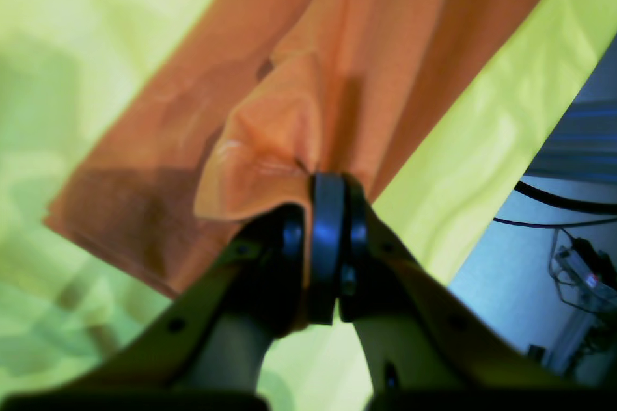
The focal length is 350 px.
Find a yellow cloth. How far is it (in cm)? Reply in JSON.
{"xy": [28, 57], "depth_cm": 13.5}
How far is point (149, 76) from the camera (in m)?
0.151
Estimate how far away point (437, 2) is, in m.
0.189
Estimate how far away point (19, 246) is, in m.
0.148
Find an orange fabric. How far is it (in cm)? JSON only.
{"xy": [375, 47], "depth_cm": 17.8}
